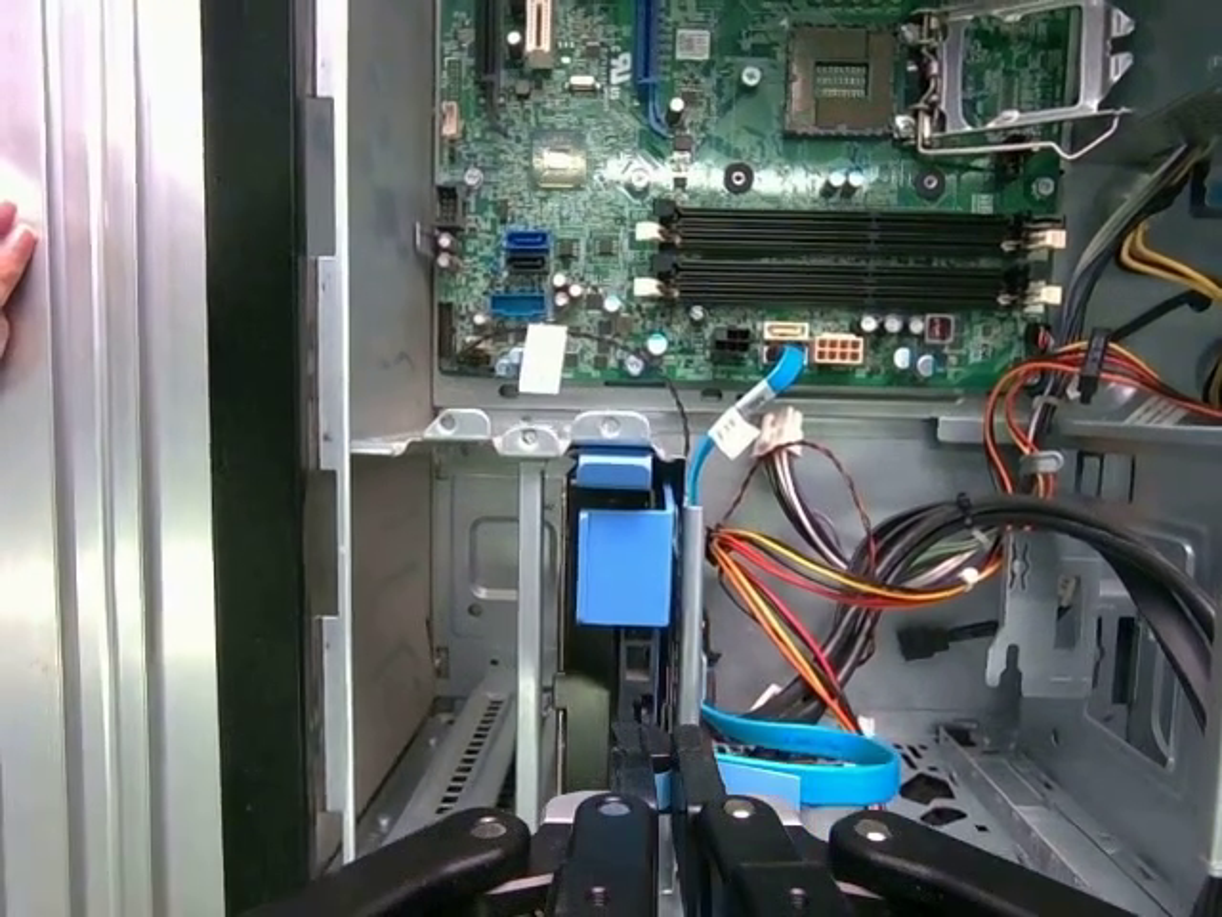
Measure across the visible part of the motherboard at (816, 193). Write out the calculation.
Actual size: about 24.0 cm
Edges: (438, 188), (1059, 197)
Size in pixels = sqrt((1059 - 438)^2 + (197 - 188)^2) = 621 px
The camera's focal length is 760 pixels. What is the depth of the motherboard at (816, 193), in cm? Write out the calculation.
Depth = focal length * actual size / size in pixels = 760 * 24.0 / 621 = 29.4 cm
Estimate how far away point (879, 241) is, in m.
0.290
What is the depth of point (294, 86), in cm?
14.7
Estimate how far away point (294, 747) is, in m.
0.159
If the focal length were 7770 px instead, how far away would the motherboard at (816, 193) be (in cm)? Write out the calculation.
Depth = focal length * actual size / size in pixels = 7770 * 24.0 / 621 = 300.3 cm
